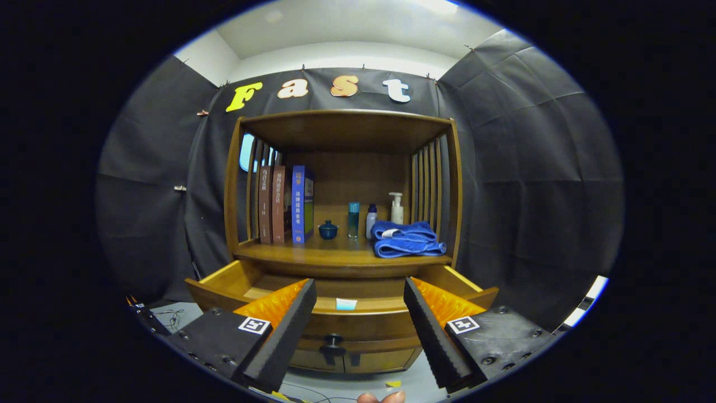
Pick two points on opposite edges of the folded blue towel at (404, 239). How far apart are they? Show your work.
Physical size ≈ 16.7 cm
Endpoints: (372, 239), (437, 239)
Size in the image = 437 - 372 = 65 px
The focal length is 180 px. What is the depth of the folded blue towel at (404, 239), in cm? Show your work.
Distance = focal length · physical size / size in the image = 180 · 16.7 / 65 = 46.2 cm
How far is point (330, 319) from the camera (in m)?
0.205
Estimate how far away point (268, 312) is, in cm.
8.0
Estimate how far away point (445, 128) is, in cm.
39.9
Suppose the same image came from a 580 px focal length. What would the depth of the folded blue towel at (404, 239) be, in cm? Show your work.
Distance = focal length · physical size / size in the image = 580 · 16.7 / 65 = 149.0 cm
